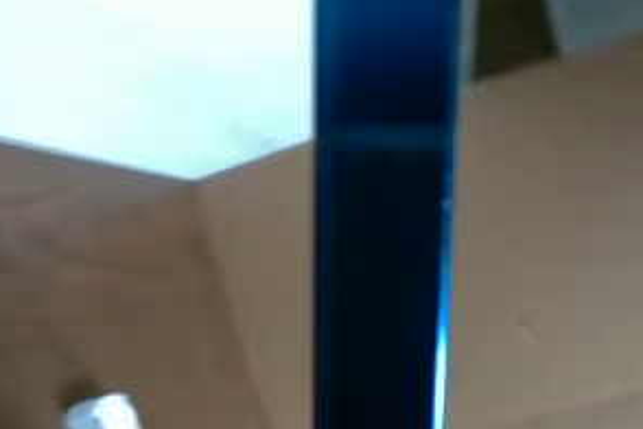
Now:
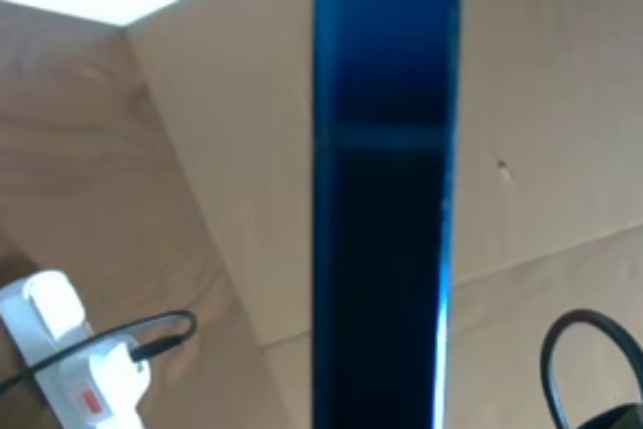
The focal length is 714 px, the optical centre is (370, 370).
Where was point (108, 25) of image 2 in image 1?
[181, 179]
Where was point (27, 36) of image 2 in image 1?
[116, 190]
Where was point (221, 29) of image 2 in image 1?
[279, 190]
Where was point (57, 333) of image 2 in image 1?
out of view
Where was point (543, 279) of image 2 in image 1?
out of view
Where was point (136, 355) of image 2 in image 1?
out of view
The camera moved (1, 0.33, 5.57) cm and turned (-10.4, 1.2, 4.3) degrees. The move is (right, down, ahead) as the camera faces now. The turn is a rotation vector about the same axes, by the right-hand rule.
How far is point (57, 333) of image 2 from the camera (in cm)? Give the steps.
Same point in image 1: out of view, so can't triangulate
Depth by eye ≈ 48.2 cm
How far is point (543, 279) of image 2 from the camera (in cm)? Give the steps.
Same point in image 1: out of view, so can't triangulate
Depth by eye ≈ 86.8 cm
